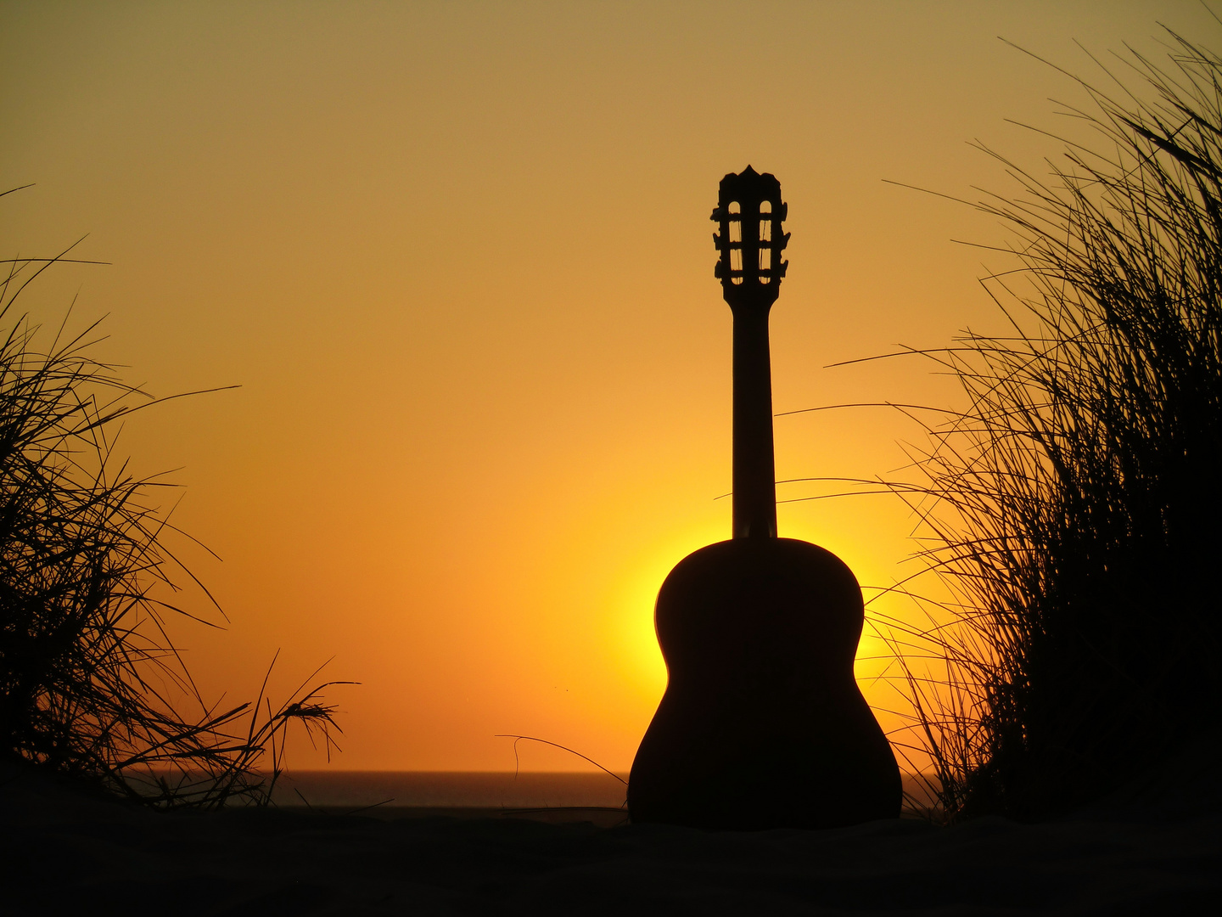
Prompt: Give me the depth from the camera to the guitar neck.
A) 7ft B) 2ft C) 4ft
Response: A)

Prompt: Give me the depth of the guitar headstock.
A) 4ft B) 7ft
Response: B)

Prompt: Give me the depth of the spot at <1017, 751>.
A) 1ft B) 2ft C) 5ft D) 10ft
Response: C)

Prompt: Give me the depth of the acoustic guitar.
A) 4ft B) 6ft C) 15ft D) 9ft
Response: B)

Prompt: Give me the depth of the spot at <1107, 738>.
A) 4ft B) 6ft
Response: A)

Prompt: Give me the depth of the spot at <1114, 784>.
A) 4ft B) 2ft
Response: A)

